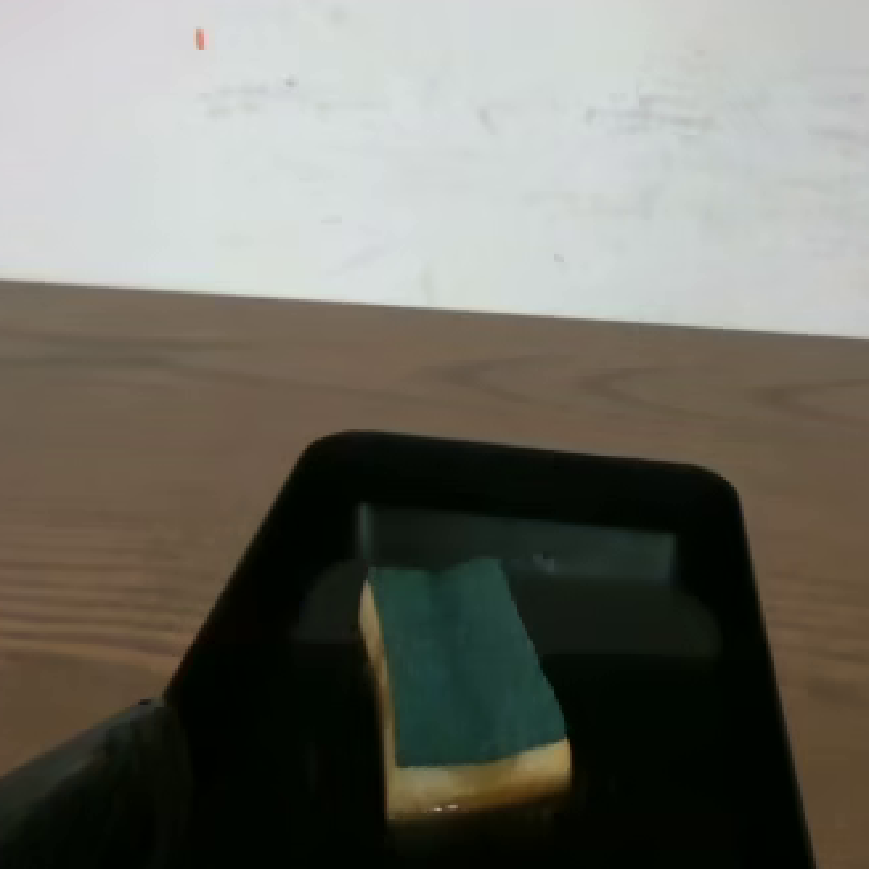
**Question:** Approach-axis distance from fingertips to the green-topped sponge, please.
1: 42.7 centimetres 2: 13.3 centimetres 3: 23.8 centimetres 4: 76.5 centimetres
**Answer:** 2

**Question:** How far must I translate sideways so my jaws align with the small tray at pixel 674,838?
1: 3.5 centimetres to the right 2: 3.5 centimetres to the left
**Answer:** 1

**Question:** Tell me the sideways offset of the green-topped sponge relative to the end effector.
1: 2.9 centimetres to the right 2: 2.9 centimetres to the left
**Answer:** 2

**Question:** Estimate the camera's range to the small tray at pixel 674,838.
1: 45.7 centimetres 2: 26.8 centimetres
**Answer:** 2

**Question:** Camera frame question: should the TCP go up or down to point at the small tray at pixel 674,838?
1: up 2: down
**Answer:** 2

